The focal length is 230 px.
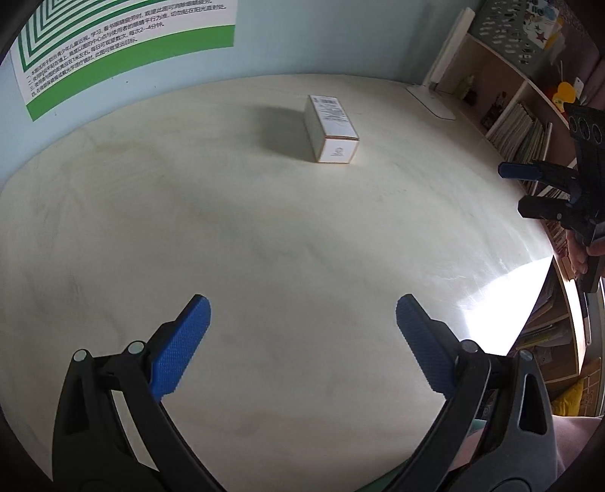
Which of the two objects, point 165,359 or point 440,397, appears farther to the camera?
point 440,397

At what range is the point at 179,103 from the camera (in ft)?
1.026

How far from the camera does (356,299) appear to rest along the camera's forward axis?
21.4cm

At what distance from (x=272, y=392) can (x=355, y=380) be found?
7.4cm

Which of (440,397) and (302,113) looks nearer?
(440,397)

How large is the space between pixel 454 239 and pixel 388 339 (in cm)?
17.7

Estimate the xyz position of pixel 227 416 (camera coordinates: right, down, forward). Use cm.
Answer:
(-6.3, 14.9, 14.4)

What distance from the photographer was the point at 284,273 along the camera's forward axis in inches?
8.41

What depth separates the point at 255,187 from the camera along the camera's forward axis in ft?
0.830

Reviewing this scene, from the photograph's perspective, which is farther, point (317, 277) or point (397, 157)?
point (397, 157)

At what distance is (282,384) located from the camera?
16.7 cm

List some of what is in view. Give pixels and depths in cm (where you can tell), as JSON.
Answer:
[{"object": "table", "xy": [265, 246], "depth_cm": 22.3}, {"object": "bookshelf", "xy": [518, 125]}]

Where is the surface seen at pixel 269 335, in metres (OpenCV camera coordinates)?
(-0.029, 0.083, 0.185)

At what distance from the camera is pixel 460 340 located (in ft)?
0.684

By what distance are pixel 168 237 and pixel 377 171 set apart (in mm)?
274

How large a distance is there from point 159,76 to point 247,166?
0.301 meters

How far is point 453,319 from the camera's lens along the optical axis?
22.0 cm

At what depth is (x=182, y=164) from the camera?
0.252 meters
